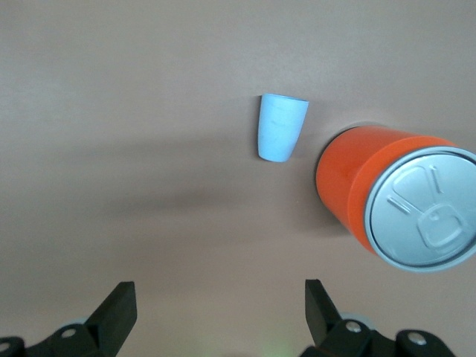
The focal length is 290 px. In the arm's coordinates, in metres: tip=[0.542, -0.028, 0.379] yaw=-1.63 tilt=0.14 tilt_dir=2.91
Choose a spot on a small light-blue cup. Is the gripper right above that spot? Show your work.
Small light-blue cup: at (281, 113)
Going straight down, the gripper lands at: (236, 160)
Error right in the picture ≈ 0.073 m
Error up in the picture ≈ 0.086 m
Picture right, in the arm's axes = (cos(yaw), sin(yaw)) = (cos(-1.63), sin(-1.63)) = (-0.059, -0.998)
Picture up, in the arm's axes = (-sin(yaw), cos(yaw)) = (0.998, -0.059)
Move = error right × picture right + error up × picture up = 0.073 × (-0.059, -0.998) + 0.086 × (0.998, -0.059) = (0.082, -0.078) m
Target = tip + move = (0.542, -0.028) + (0.082, -0.078) = (0.624, -0.106) m
Length of the move = √(0.082² + (-0.078)²) = 0.113 m
Lined up (within 0.02 m)? 0.113 ≥ 0.02, so no
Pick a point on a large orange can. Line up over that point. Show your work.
Large orange can: at (400, 187)
Going straight down, the gripper lands at: (236, 160)
Error right in the picture ≈ 0.201 m
Error up in the picture ≈ 0.002 m
Picture right, in the arm's axes = (cos(yaw), sin(yaw)) = (cos(-1.63), sin(-1.63)) = (-0.059, -0.998)
Picture up, in the arm's axes = (-sin(yaw), cos(yaw)) = (0.998, -0.059)
Move = error right × picture right + error up × picture up = 0.201 × (-0.059, -0.998) + 0.002 × (0.998, -0.059) = (-0.010, -0.201) m
Target = tip + move = (0.542, -0.028) + (-0.010, -0.201) = (0.532, -0.229) m
Length of the move = √((-0.010)² + (-0.201)²) = 0.201 m
Lined up before moving (within 0.02 m)? 0.201 ≥ 0.02, so no
